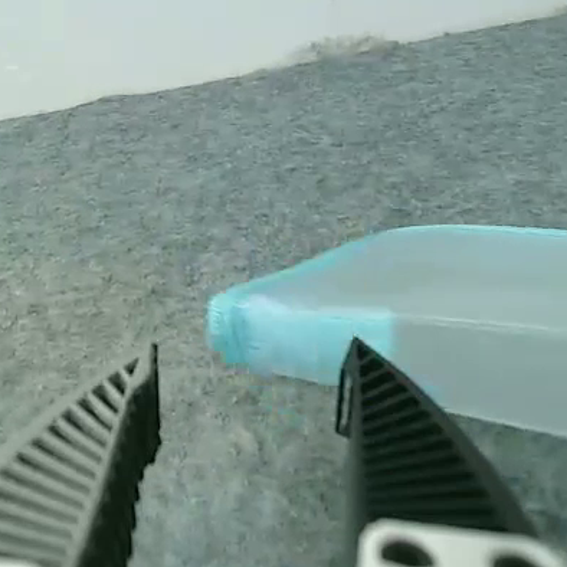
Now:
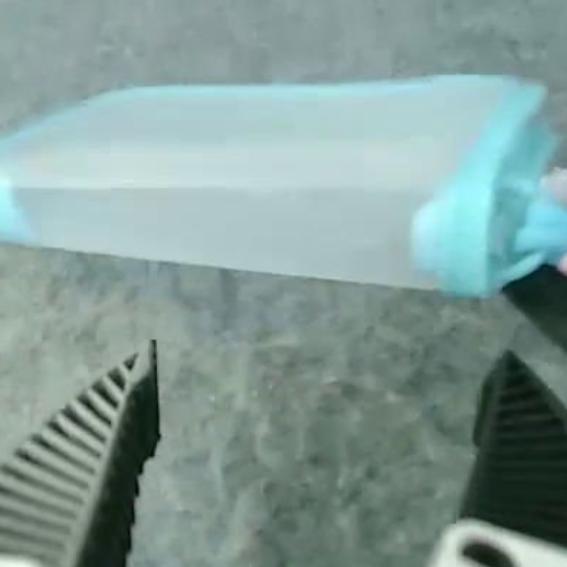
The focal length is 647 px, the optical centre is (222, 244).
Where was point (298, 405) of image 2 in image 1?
hidden
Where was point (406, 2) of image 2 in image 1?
out of view
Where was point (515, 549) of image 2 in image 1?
on the gripper
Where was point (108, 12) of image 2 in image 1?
[312, 104]
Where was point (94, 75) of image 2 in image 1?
[291, 156]
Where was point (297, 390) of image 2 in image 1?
hidden
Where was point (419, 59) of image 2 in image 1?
out of view
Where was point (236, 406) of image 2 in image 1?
hidden
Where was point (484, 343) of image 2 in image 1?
out of view
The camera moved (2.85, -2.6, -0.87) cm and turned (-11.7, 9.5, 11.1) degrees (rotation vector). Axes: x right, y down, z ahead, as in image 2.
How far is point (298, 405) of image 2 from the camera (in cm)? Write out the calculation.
Match in image 1: hidden, so can't triangulate
Depth by eye ≈ 21.2 cm
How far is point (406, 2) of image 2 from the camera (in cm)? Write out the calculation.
Match in image 1: out of view, so can't triangulate
Depth by eye ≈ 28.8 cm
